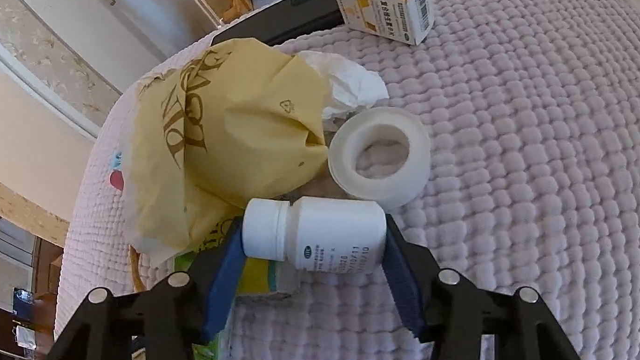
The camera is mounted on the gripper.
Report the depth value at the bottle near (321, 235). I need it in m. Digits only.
0.094

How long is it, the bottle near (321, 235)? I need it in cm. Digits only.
5.0

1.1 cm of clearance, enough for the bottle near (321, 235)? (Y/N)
N

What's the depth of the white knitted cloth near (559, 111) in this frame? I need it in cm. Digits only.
10.3

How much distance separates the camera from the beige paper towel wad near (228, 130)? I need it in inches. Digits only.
3.8

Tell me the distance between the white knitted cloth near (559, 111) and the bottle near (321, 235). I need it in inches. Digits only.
5.1

